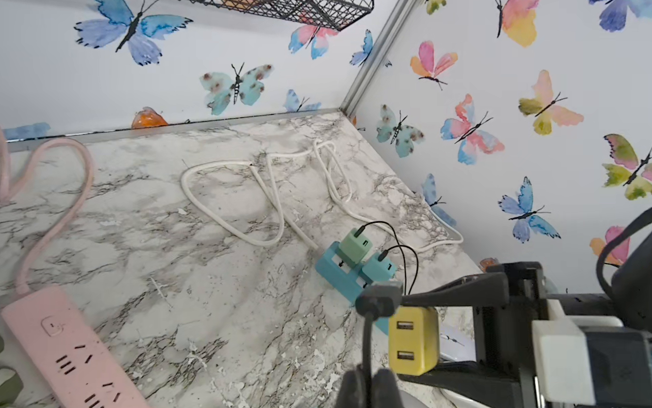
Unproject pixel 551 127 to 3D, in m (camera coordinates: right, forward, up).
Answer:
(0.475, 0.668, 0.150)

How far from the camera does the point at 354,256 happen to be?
0.534 m

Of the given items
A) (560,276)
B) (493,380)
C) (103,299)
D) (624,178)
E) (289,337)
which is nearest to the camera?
(493,380)

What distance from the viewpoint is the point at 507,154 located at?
73.8 cm

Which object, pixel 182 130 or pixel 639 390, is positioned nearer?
pixel 639 390

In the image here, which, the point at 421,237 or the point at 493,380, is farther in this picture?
the point at 421,237

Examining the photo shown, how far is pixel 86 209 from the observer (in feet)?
1.480

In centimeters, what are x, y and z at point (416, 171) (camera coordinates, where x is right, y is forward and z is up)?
(24.8, 90.1, 8.1)

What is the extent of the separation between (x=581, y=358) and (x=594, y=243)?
695 millimetres

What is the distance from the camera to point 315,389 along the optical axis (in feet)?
1.439

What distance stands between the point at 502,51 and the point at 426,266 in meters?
0.463

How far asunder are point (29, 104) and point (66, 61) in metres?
0.069

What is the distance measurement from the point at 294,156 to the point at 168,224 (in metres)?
0.286

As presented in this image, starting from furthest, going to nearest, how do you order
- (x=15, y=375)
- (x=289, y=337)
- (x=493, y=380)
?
(x=289, y=337) → (x=15, y=375) → (x=493, y=380)

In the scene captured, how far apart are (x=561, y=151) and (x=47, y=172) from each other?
0.863 meters

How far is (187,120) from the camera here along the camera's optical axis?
2.106 feet

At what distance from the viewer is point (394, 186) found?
81.3cm

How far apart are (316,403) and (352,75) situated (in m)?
0.721

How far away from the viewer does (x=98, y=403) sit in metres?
0.324

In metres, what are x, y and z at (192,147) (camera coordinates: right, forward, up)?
(-0.219, 0.594, 0.089)

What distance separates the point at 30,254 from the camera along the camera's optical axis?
389 millimetres

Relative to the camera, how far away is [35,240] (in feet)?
1.332

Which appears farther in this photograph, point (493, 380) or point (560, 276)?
point (560, 276)
